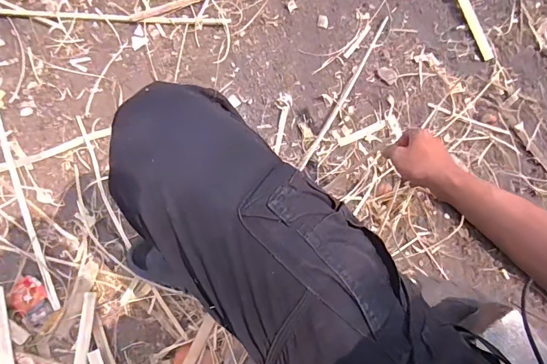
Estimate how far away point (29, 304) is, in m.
0.756
